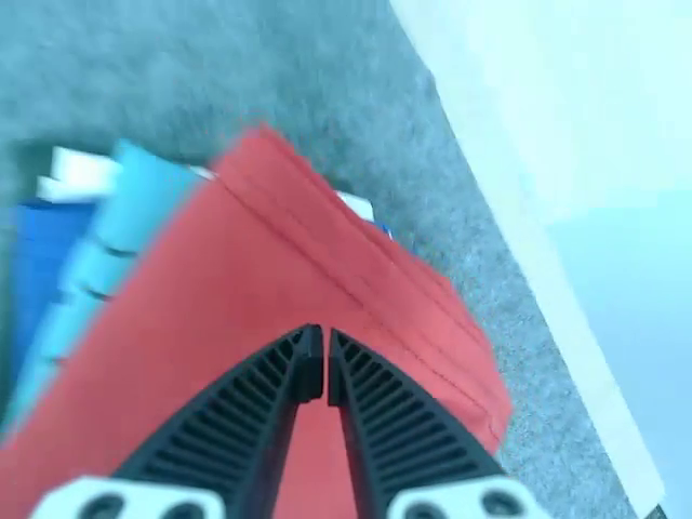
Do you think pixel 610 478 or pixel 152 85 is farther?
pixel 610 478

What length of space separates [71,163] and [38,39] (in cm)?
7.8

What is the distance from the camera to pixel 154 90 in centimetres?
22.3

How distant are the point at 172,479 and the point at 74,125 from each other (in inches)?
7.23

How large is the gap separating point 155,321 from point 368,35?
0.192 m

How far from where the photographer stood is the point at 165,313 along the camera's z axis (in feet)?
0.520

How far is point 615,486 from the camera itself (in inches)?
11.84

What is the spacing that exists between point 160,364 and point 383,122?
0.170m

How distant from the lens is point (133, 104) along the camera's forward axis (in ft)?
0.719

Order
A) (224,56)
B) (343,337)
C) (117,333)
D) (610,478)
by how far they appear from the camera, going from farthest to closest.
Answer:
(610,478) → (224,56) → (117,333) → (343,337)

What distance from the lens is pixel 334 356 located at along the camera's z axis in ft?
0.401

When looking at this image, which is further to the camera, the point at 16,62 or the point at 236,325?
the point at 16,62

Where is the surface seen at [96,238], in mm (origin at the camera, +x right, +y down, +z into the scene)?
(-78, -7, 147)

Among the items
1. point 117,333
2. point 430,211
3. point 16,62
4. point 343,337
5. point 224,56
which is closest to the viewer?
point 343,337

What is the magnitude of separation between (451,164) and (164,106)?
15.3 centimetres

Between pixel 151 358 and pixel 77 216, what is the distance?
0.174 ft

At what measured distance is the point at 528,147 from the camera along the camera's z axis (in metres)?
0.293

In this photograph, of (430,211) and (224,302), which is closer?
(224,302)

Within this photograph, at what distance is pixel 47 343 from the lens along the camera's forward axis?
0.149 metres

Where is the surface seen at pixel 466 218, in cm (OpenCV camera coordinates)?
(6.3, -2.4, 27.9)

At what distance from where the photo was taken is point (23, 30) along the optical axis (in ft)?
0.672

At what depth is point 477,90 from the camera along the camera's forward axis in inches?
11.39

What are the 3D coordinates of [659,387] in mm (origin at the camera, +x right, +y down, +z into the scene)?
(187, 79, 303)
